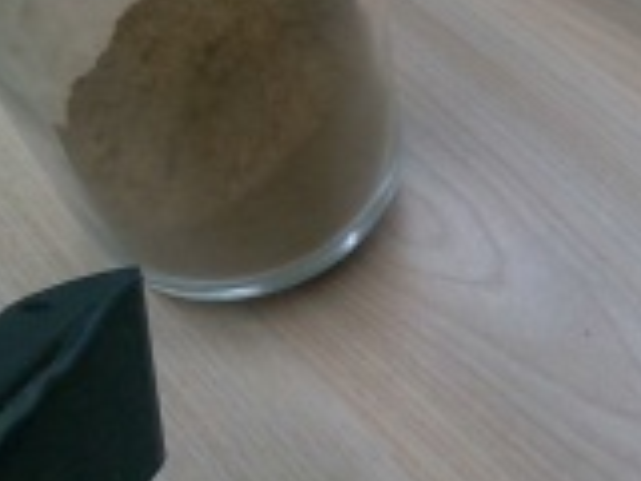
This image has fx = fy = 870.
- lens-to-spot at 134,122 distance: 137 mm.
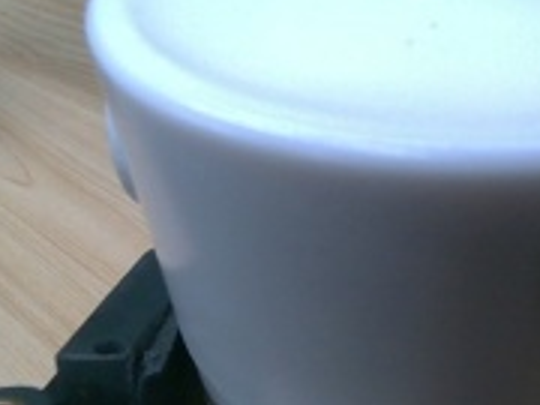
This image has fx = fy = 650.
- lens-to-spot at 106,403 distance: 70 mm.
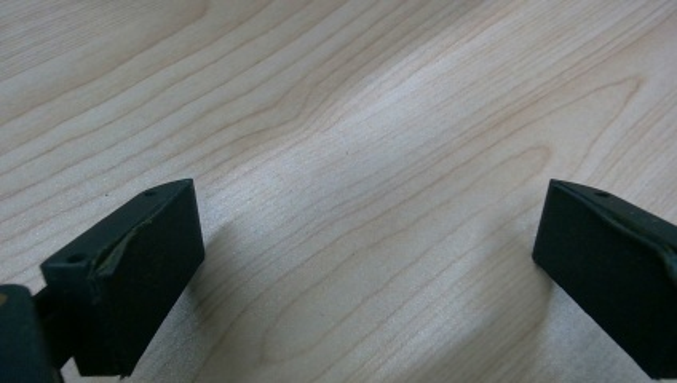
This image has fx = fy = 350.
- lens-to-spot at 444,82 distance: 83 mm.
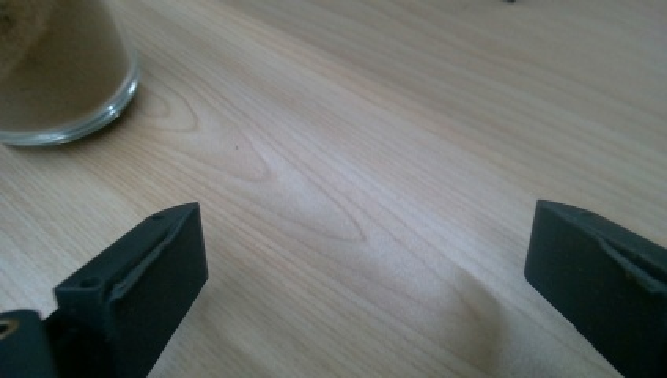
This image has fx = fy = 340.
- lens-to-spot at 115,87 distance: 142 mm.
